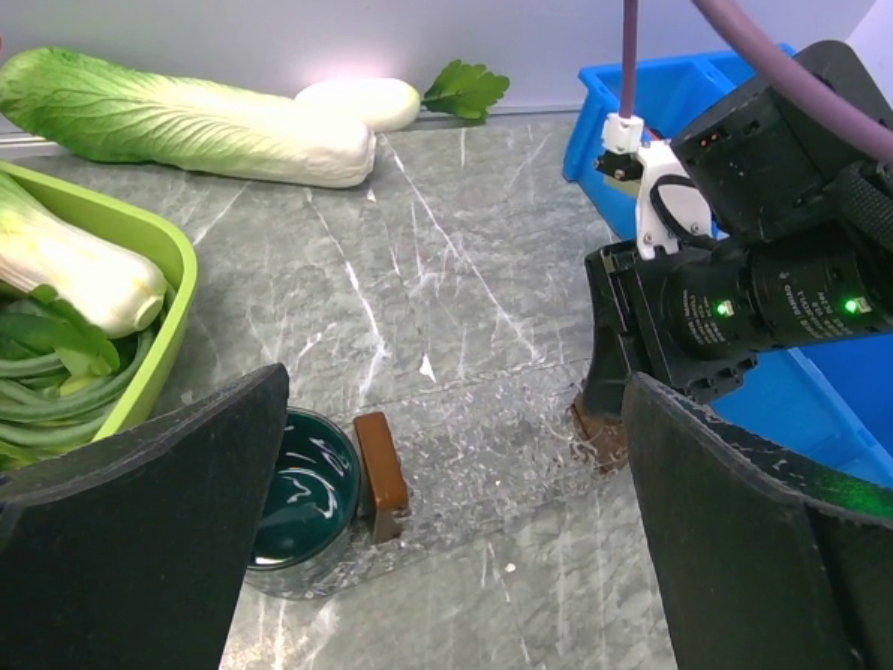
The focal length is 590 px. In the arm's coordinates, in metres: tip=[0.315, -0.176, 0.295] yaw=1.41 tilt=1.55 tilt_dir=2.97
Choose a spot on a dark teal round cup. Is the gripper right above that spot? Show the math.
Dark teal round cup: pixel (300, 498)
Where the gripper would land: (375, 612)
Gap right in the picture ≈ -0.058 m
Gap up in the picture ≈ 0.063 m
Picture right, in the arm's axes = (cos(yaw), sin(yaw)) = (cos(1.41), sin(1.41)) = (0.160, 0.987)
Picture up, in the arm's axes = (-sin(yaw), cos(yaw)) = (-0.987, 0.160)
Move = gap right * picture right + gap up * picture up = -0.058 * (0.160, 0.987) + 0.063 * (-0.987, 0.160) = (-0.071, -0.047) m
Target = tip + move = (0.315, -0.176) + (-0.071, -0.047) = (0.244, -0.223) m
Length of the move = sqrt((-0.071)^2 + (-0.047)^2) = 0.085 m
Lined up (within 0.02 m)? 0.085 >= 0.02, so no
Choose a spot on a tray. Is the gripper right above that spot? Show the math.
Tray: pixel (495, 445)
Where the gripper would land: (375, 612)
Gap right in the picture ≈ 0.076 m
Gap up in the picture ≈ 0.119 m
Picture right, in the arm's axes = (cos(yaw), sin(yaw)) = (cos(1.41), sin(1.41)) = (0.160, 0.987)
Picture up, in the arm's axes = (-sin(yaw), cos(yaw)) = (-0.987, 0.160)
Move = gap right * picture right + gap up * picture up = 0.076 * (0.160, 0.987) + 0.119 * (-0.987, 0.160) = (-0.105, 0.094) m
Target = tip + move = (0.315, -0.176) + (-0.105, 0.094) = (0.210, -0.082) m
Length of the move = sqrt((-0.105)^2 + 0.094^2) = 0.141 m
Lined up (within 0.02 m)? 0.141 >= 0.02, so no
